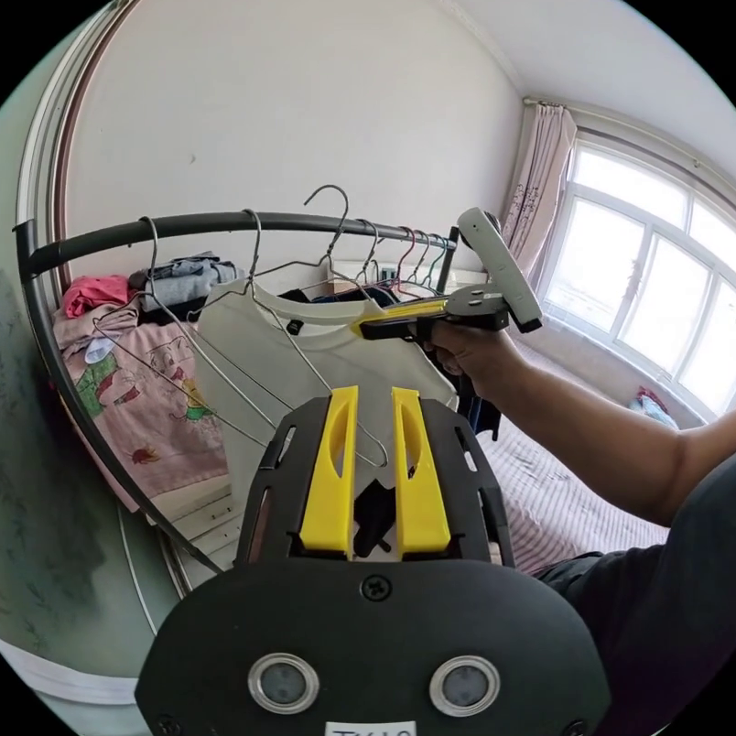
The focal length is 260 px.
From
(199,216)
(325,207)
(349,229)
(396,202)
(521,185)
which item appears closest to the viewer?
(199,216)

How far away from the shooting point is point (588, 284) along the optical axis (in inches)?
94.17

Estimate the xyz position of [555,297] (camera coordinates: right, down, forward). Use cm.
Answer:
(240.4, -94.5, 275.2)

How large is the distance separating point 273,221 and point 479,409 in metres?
0.629

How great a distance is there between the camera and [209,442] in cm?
101.3

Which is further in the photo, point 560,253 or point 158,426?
point 560,253

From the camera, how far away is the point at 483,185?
212.8 centimetres

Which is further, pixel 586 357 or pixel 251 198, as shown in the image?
pixel 586 357

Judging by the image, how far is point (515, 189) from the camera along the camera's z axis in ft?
7.842

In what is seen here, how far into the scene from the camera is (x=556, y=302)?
275.1cm

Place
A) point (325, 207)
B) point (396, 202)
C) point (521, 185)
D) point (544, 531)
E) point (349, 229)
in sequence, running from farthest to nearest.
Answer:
point (521, 185) → point (396, 202) → point (325, 207) → point (544, 531) → point (349, 229)

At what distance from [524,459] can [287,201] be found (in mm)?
1999

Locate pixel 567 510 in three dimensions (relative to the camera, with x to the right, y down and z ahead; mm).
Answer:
(1044, 719, 964)

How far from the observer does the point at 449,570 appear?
0.149 feet

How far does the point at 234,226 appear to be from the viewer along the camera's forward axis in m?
0.299

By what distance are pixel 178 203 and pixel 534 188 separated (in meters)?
3.353

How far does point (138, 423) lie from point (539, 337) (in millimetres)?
3636

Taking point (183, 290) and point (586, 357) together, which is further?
point (586, 357)

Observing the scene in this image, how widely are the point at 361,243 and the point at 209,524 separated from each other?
1980 millimetres

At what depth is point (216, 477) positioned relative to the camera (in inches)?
41.36

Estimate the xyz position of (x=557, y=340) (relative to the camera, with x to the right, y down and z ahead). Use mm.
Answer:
(2262, -360, 2581)

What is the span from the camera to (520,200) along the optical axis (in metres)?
2.356

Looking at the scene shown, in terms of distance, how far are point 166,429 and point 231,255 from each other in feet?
3.003
